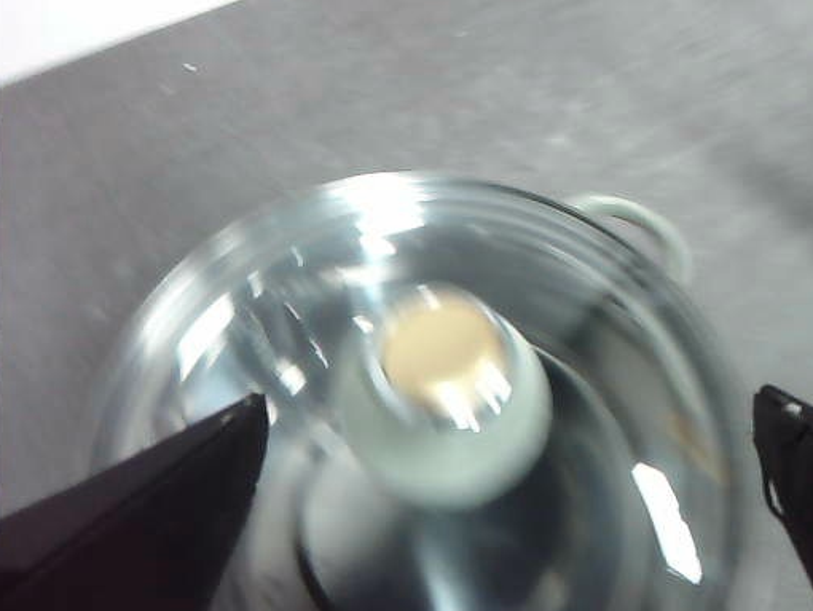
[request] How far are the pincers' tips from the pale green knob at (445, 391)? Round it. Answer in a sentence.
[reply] The pale green knob at (445, 391) lies roughly 4 in from the fingertips.
